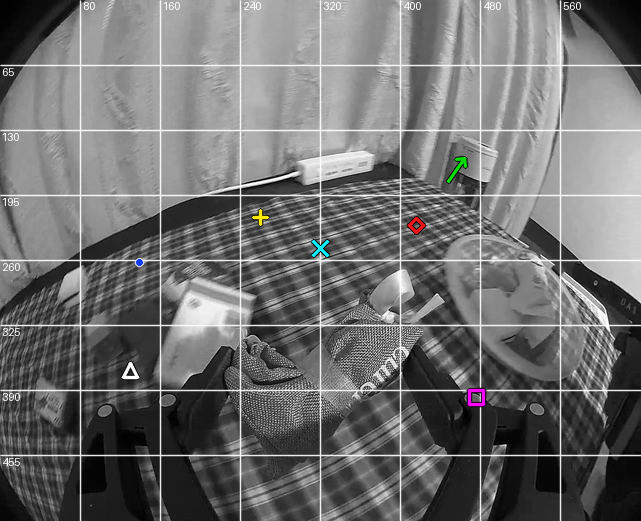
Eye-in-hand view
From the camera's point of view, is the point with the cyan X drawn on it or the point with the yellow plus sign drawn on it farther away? The point with the yellow plus sign drawn on it
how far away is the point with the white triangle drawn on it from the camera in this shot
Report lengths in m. 0.176 m
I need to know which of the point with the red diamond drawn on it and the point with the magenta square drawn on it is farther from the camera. The point with the red diamond drawn on it
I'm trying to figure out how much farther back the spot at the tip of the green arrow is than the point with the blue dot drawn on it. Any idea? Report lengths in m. 0.235 m
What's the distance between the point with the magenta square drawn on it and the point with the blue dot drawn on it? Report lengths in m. 0.390 m
